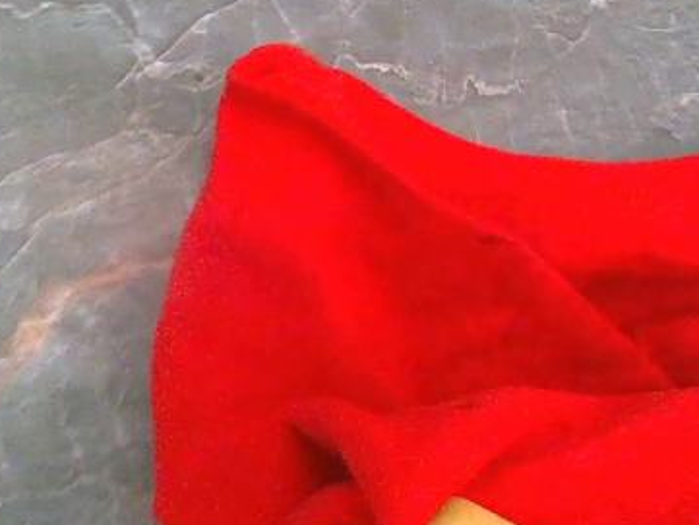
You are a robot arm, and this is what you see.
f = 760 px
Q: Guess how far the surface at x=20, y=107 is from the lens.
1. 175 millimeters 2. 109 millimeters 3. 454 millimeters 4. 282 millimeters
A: 1. 175 millimeters
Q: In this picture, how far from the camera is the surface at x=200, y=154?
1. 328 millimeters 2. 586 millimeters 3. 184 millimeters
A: 3. 184 millimeters
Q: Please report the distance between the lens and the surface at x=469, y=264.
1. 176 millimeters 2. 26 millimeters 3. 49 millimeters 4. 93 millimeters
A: 1. 176 millimeters
